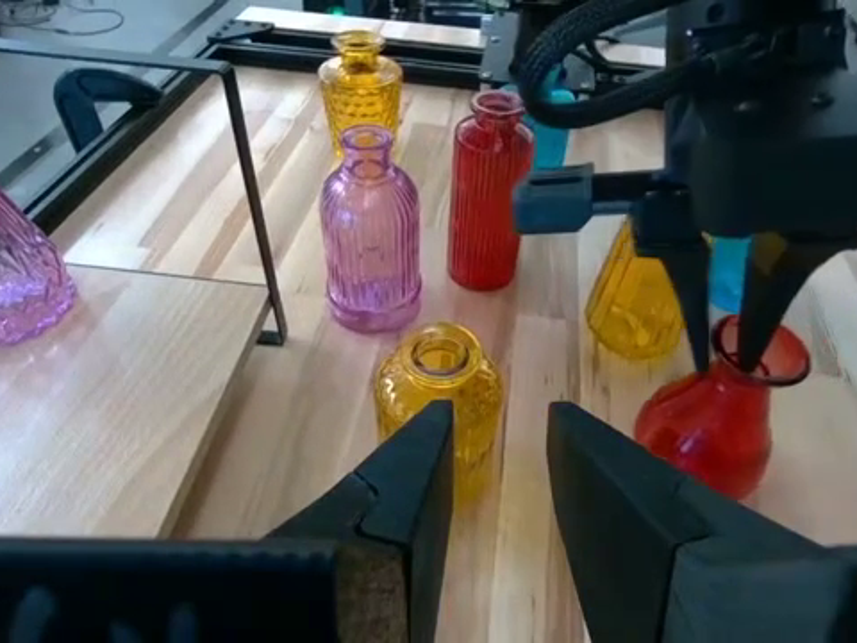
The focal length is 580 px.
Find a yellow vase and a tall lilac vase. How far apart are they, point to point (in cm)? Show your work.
Yellow vase: at (363, 77), depth ≈ 48.8 cm
Tall lilac vase: at (370, 202), depth ≈ 33.1 cm
Gap across the image ≈ 14.3 cm
Depth gap = 48.8 - 33.1 = 15.7 cm
Total distance = √(gap across the image² + depth gap²) = √(14.3² + 15.7²) = 21.2 cm
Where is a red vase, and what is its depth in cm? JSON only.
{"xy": [704, 418], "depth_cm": 27.8}
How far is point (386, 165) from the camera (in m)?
0.329
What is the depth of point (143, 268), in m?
0.422
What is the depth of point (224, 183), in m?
0.504
